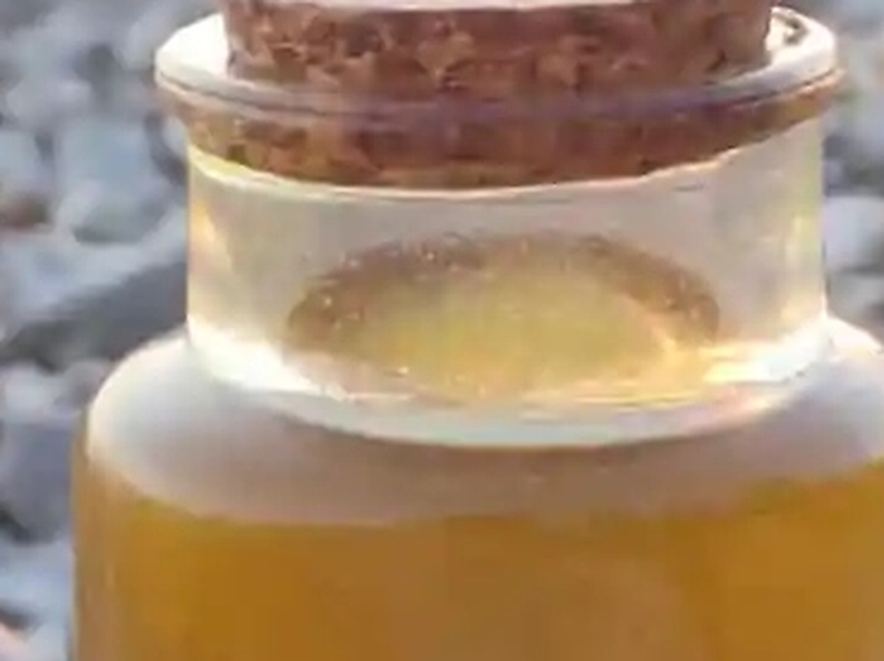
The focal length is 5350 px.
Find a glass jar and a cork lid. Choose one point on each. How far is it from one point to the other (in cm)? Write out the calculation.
Glass jar: pixel (509, 621), depth ≈ 38.9 cm
Cork lid: pixel (492, 49), depth ≈ 38.8 cm
Difference across the image ≈ 4.2 cm
Depth difference = 38.9 - 38.8 = 0.1 cm
Total distance = √(difference across the image² + depth difference²) = √(4.2² + 0.1²) = 4.2 cm
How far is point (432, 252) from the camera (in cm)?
39.7
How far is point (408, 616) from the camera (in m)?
0.389
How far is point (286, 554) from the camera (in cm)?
39.1
